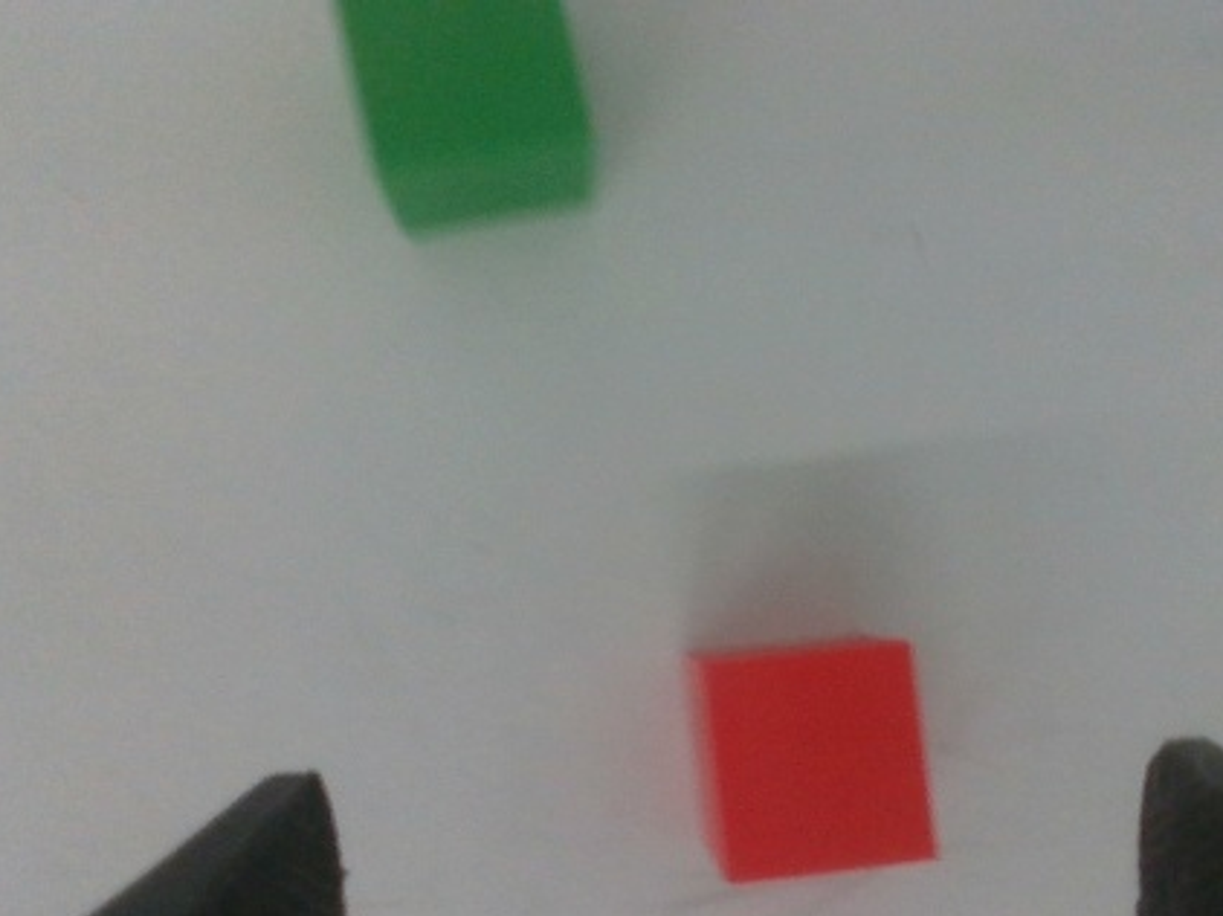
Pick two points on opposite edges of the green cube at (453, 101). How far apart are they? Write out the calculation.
Actual size ≈ 4.7 cm
Opposite edges: (365, 118), (579, 78)
Apparent size = √((579 − 365)² + (118 − 78)²) = 218 px
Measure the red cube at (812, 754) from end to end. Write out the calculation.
Actual size ≈ 4.4 cm
Opposite edges: (802, 649), (823, 871)
Apparent size = √((823 − 802)² + (871 − 649)²) = 223 px
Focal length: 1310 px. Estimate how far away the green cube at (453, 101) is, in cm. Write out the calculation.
Depth = focal length × actual size ÷ apparent size = 1310 × 4.7 ÷ 218 = 28.2 cm
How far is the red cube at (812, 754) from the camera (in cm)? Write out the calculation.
Depth = focal length × actual size ÷ apparent size = 1310 × 4.4 ÷ 223 = 25.8 cm
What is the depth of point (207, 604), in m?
0.325
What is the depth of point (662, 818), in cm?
33.1
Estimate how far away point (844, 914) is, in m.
0.334
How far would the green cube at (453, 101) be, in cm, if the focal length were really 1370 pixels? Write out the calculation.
Depth = focal length × actual size ÷ apparent size = 1370 × 4.7 ÷ 218 = 29.5 cm
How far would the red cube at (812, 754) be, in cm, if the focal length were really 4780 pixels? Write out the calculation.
Depth = focal length × actual size ÷ apparent size = 4780 × 4.4 ÷ 223 = 94.3 cm
